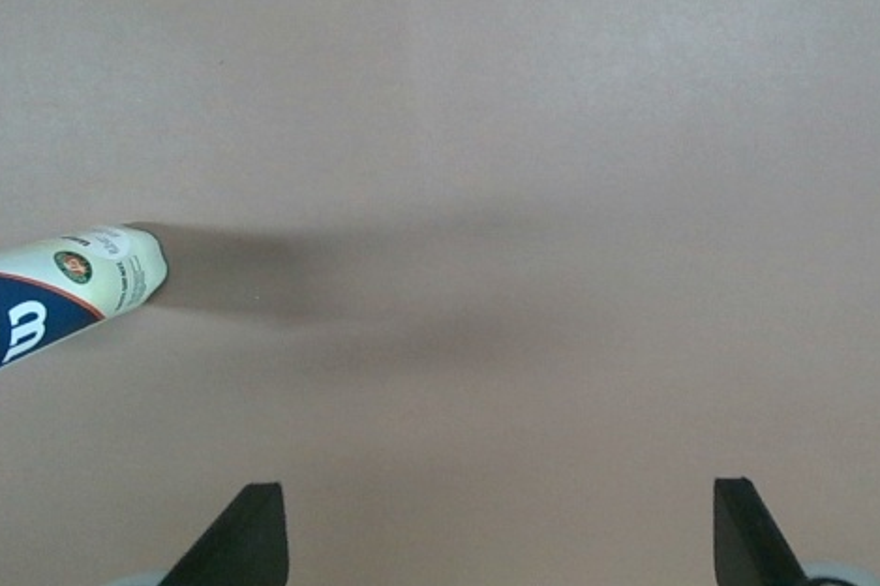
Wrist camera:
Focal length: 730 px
[request] left shift needed to align gripper with the can located at column 12, row 301?
[reply] Yes
[request] What's the remaining forward stroke to the can located at column 12, row 301 in inches? Tell me briefly.
[reply] Roughly 11.4 inches.
